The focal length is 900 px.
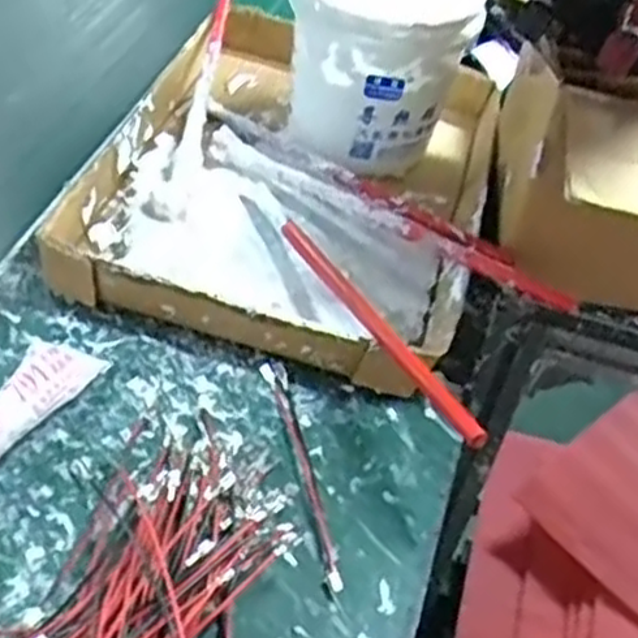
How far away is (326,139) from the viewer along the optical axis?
62.9 cm

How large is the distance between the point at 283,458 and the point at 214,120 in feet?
0.918

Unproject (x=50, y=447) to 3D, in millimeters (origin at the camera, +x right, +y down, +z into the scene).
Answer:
(-134, 64, 444)

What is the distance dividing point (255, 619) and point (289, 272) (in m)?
0.228

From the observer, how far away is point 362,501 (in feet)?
1.469

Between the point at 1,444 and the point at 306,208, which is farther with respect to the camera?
the point at 306,208

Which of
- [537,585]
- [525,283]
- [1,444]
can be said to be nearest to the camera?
[1,444]

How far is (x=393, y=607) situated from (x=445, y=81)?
0.354m

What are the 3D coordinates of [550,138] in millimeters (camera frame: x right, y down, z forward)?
(123, -96, 489)

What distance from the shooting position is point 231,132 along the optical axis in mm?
625

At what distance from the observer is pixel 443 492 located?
461mm

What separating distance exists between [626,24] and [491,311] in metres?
0.200

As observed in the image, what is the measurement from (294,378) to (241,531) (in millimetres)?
118

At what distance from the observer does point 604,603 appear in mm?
921

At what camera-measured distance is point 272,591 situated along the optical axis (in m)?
0.407

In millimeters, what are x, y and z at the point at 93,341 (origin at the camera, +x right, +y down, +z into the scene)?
(-126, 13, 497)

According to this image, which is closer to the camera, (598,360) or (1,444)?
(1,444)

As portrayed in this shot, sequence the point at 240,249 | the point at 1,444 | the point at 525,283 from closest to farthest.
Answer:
the point at 1,444
the point at 525,283
the point at 240,249

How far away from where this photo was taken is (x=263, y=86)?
699 millimetres

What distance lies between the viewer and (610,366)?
1.943 feet

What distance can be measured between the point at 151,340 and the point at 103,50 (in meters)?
0.340

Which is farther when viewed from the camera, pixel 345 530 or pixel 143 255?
pixel 143 255

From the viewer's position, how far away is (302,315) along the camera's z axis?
20.98 inches
